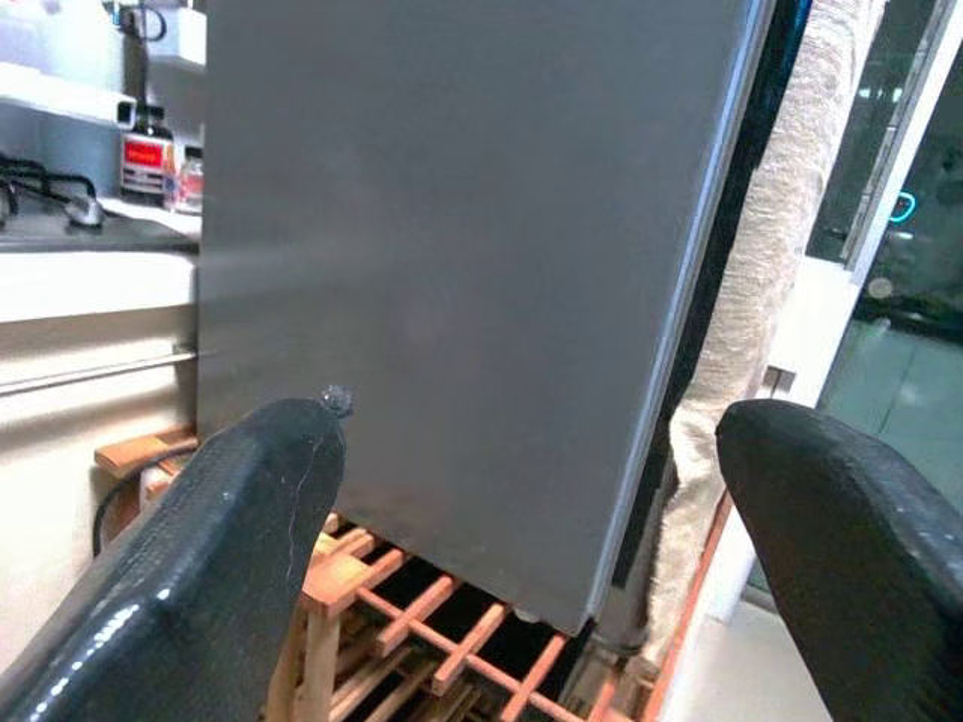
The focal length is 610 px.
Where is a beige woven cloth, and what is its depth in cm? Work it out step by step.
Pixel: (787, 187)
Opposite edges: (713, 315), (773, 335)
Apparent size = √((773 − 713)² + (335 − 315)²) = 63 px
Physical size ≈ 3.3 cm
Depth = focal length × physical size / apparent size = 610 × 3.3 / 63 = 32.0 cm
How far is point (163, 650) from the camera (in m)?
0.05
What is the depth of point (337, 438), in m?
0.09
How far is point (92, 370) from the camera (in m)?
0.50
